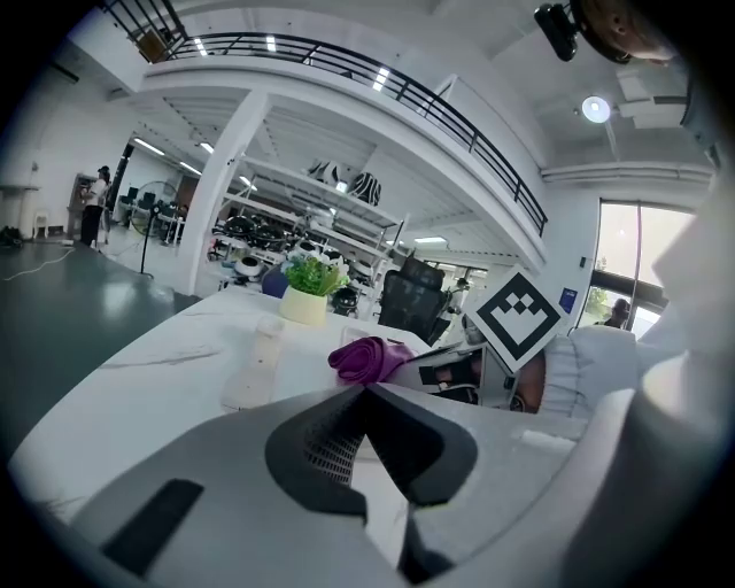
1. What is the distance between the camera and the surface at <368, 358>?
about 19 cm
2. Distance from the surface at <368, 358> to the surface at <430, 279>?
about 119 cm
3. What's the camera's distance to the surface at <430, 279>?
about 126 cm
